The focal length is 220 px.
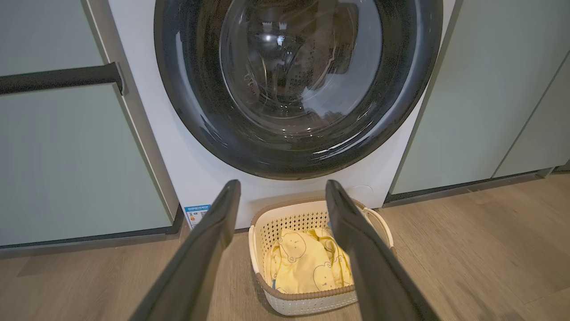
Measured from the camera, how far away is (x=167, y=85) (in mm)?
358

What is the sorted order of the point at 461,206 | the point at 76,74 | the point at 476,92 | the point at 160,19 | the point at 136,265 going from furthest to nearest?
the point at 461,206, the point at 136,265, the point at 476,92, the point at 76,74, the point at 160,19

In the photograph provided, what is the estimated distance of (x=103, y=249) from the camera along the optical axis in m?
0.64

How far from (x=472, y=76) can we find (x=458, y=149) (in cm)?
22.7

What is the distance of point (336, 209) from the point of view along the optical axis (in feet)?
0.26

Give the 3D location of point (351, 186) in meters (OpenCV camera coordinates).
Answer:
(0.188, 0.087, 0.625)

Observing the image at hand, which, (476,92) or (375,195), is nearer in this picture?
(476,92)

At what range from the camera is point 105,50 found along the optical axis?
1.118 feet

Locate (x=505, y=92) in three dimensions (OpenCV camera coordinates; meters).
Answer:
(0.572, -0.165, 0.540)

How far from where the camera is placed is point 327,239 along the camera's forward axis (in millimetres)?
559

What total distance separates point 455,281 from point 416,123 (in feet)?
1.38

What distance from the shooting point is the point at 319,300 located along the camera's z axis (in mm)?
406

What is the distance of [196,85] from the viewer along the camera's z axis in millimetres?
375

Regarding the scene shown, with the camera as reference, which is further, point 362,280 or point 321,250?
point 321,250

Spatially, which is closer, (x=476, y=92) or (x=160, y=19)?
(x=160, y=19)

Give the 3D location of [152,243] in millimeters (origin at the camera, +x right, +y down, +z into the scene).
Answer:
(-406, 268, 658)

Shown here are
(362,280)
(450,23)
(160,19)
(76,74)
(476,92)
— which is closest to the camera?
(362,280)

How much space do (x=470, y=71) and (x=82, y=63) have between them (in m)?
0.77

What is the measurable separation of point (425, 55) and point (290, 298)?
496 mm

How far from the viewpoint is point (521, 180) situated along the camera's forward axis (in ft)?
2.80

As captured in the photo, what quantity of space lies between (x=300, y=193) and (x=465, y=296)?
0.48 m

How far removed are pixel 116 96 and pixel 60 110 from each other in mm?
107

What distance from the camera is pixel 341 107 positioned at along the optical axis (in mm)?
467
